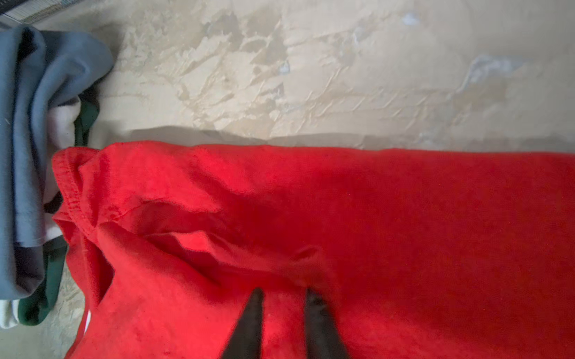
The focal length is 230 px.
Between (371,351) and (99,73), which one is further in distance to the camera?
(99,73)

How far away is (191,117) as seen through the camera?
0.189m

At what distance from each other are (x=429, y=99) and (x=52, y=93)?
11.11 inches

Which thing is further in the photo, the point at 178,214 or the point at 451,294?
the point at 178,214

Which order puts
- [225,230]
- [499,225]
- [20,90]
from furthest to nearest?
1. [20,90]
2. [225,230]
3. [499,225]

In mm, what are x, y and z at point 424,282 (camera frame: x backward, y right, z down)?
(-106, 61, 43)

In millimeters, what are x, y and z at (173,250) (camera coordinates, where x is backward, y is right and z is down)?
(-151, -73, 42)

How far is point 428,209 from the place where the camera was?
0.109m

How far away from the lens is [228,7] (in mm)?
186

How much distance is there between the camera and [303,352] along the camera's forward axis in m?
0.111

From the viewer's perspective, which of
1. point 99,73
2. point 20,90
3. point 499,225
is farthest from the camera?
point 99,73

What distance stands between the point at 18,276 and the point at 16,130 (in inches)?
4.56

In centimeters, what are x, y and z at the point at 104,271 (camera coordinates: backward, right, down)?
(-19.0, -14.9, 7.0)

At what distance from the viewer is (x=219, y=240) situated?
0.142m

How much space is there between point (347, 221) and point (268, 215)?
0.045 metres

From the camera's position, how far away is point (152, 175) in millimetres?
173

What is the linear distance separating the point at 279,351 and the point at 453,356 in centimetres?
7.3

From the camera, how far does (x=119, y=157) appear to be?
188mm

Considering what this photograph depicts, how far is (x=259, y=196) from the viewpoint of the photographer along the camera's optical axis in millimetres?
144

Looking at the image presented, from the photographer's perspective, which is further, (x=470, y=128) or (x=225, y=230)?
(x=225, y=230)

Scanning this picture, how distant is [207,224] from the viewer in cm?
15.0

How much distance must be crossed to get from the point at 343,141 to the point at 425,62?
58 mm

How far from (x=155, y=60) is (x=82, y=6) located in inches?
7.01
